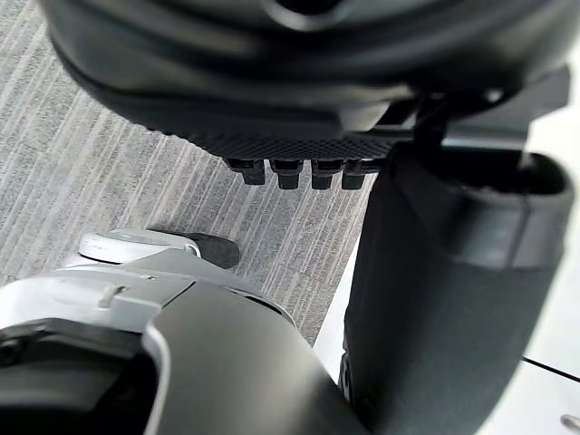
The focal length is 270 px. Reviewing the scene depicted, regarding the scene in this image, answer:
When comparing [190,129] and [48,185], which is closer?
[190,129]

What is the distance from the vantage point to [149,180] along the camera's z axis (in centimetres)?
55.4

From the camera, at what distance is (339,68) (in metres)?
0.046

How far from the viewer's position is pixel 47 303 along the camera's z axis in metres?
0.080

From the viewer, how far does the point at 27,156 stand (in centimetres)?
50.5

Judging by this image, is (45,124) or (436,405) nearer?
(436,405)

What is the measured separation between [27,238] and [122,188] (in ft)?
0.638

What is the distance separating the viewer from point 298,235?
2.066 feet

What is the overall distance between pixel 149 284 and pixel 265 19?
0.281 feet

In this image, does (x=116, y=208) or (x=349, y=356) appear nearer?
(x=349, y=356)

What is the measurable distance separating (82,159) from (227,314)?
0.624 metres

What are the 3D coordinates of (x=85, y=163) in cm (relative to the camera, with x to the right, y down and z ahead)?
(-42.2, -12.9, 52.8)

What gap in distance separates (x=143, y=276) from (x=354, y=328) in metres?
0.081

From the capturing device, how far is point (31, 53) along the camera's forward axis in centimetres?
49.7

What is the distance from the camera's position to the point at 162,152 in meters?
0.558

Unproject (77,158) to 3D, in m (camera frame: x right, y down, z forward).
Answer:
(-0.436, -0.139, 0.524)

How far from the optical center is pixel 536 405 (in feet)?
0.718
